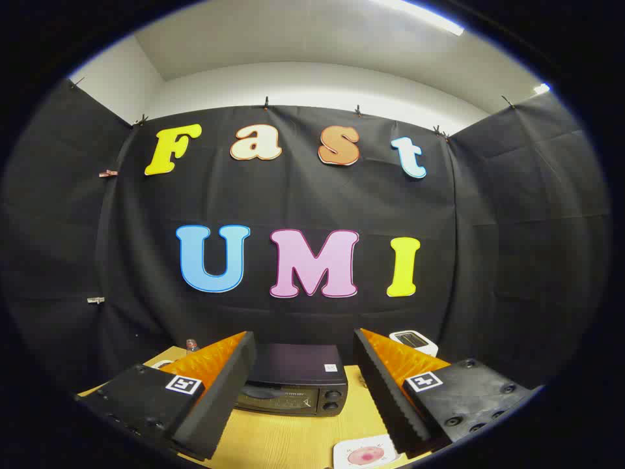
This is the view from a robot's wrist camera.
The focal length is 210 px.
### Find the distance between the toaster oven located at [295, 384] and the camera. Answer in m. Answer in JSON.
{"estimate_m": 0.380}

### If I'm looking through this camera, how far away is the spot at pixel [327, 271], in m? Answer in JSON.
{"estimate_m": 0.802}

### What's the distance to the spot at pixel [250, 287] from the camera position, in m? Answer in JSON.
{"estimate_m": 0.764}

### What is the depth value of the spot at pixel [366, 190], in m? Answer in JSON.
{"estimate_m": 0.864}

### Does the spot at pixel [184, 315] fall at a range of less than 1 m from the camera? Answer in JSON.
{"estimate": true}

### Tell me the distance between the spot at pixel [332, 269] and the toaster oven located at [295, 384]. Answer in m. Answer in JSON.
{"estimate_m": 0.511}

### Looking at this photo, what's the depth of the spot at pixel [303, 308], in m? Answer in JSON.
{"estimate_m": 0.772}

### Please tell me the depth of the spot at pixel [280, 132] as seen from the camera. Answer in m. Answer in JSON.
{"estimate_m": 0.856}

